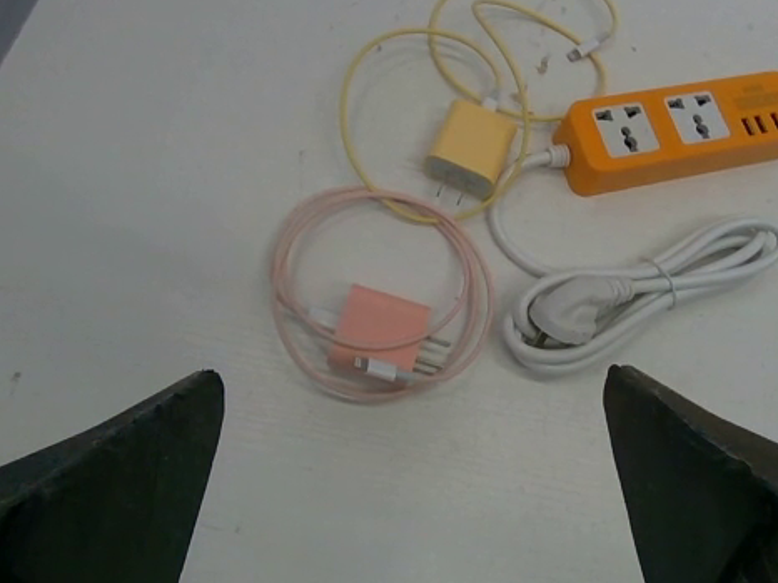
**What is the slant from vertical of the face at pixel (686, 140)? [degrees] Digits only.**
89

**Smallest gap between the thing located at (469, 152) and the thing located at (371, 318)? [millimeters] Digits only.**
77

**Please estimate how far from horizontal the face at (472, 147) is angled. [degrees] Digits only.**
1

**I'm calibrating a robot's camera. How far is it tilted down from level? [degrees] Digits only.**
71

